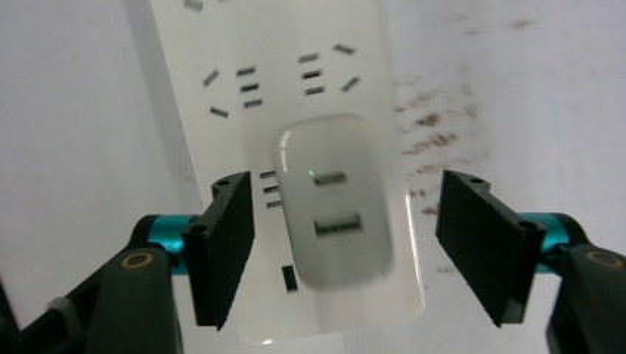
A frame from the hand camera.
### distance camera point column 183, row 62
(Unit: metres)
Roughly 0.126 m

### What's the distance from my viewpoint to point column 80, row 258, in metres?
Roughly 0.171 m

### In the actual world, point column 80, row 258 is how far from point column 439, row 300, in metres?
Roughly 0.193 m

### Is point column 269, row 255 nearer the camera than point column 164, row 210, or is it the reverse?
Point column 269, row 255

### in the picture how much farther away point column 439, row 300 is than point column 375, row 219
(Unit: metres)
Roughly 0.037 m

